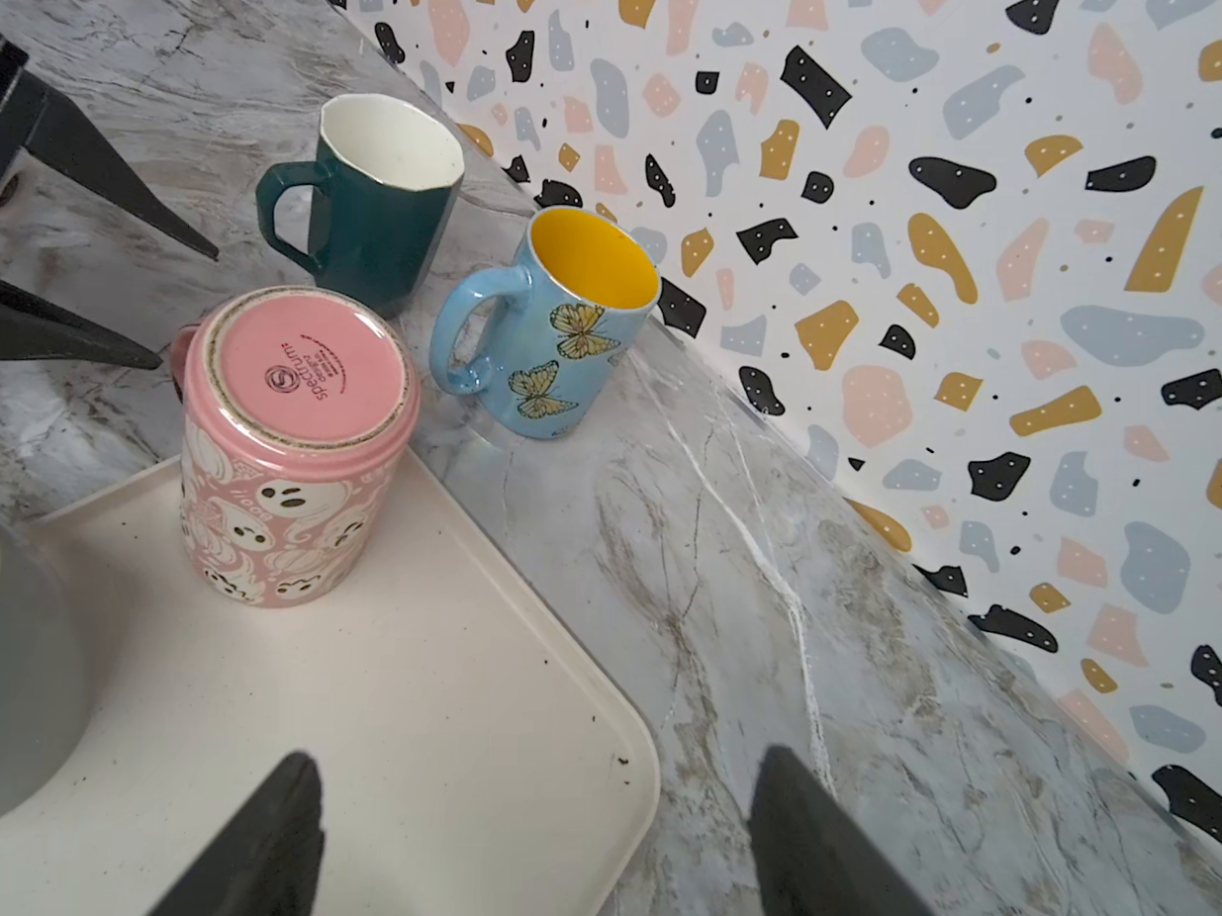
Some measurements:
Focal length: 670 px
At its longest, the pink mug measures roughly 13.3cm.
A gripper closing on the pink mug needs an opening of about 8.1cm.
When the pink mug and the tray are compared by distance to the camera, the closer is the pink mug.
